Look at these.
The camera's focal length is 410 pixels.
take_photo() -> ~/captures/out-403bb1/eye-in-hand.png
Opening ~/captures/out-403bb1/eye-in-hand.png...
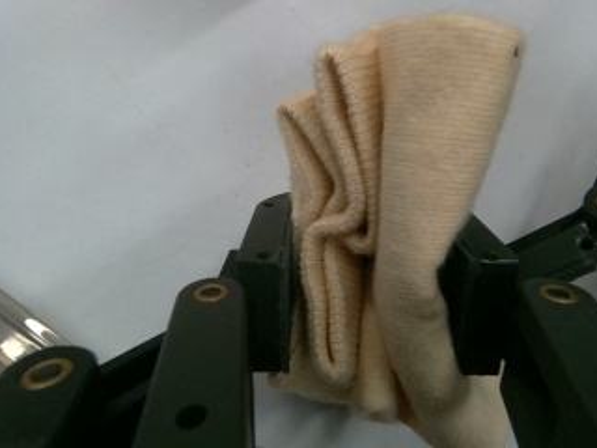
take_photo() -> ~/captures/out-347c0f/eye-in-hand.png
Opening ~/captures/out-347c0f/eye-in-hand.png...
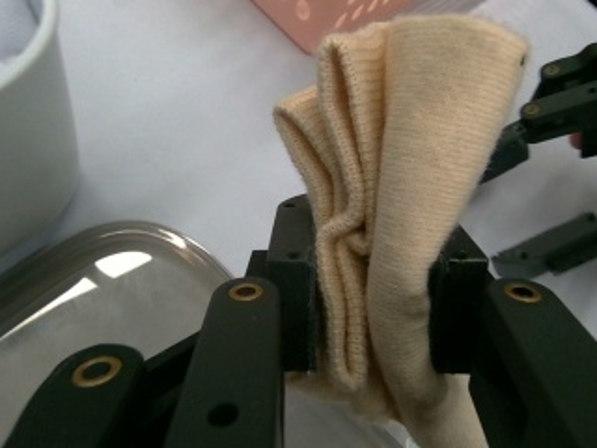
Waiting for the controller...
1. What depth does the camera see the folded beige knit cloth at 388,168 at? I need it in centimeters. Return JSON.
{"estimate_cm": 7.1}
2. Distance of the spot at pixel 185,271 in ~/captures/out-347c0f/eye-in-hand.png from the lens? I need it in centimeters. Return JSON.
{"estimate_cm": 15.2}
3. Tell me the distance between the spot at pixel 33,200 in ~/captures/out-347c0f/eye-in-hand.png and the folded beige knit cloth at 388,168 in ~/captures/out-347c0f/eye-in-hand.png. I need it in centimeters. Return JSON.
{"estimate_cm": 10.9}
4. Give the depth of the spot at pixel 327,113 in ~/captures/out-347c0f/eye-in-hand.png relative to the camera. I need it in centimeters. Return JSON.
{"estimate_cm": 7.6}
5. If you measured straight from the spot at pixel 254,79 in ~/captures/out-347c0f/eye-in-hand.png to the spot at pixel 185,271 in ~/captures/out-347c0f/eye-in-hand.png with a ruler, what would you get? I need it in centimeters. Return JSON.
{"estimate_cm": 10.5}
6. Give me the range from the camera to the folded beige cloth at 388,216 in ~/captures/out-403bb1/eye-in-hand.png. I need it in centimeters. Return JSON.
{"estimate_cm": 7.4}
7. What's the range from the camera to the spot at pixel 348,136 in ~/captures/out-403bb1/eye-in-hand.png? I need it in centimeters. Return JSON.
{"estimate_cm": 7.7}
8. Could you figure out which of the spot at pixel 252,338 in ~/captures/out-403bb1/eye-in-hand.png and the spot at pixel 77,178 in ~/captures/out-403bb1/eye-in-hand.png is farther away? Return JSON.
{"estimate": "spot at pixel 77,178 in ~/captures/out-403bb1/eye-in-hand.png"}
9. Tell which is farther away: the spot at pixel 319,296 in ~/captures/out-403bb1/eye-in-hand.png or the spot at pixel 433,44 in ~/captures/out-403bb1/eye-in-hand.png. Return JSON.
{"estimate": "spot at pixel 319,296 in ~/captures/out-403bb1/eye-in-hand.png"}
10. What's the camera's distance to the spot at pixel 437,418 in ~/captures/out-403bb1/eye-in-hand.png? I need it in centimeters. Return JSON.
{"estimate_cm": 8.0}
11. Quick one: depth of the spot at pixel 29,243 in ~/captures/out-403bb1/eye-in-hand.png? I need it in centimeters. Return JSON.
{"estimate_cm": 9.3}
